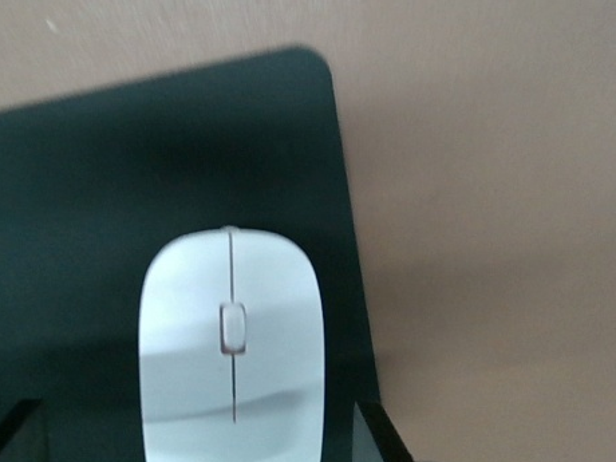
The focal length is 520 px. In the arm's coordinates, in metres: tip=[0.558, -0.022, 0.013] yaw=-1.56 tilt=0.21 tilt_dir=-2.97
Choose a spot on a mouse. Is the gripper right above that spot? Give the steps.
Mouse: pixel (231, 371)
Where the gripper would land: (202, 410)
Error right in the picture ≈ 0.010 m
Error up in the picture ≈ 0.013 m
Picture right, in the arm's axes = (cos(yaw), sin(yaw)) = (cos(-1.56), sin(-1.56)) = (0.011, -1.000)
Picture up, in the arm's axes = (-sin(yaw), cos(yaw)) = (1.000, 0.011)
Move = error right * picture right + error up * picture up = 0.010 * (0.011, -1.000) + 0.013 * (1.000, 0.011) = (0.013, -0.010) m
Goal = tip + move = (0.558, -0.022) + (0.013, -0.010) = (0.571, -0.032) m
Length of the move = sqrt(0.013^2 + (-0.010)^2) = 0.016 m
Lined up (within 0.02 m)? 0.016 < 0.02, so yes
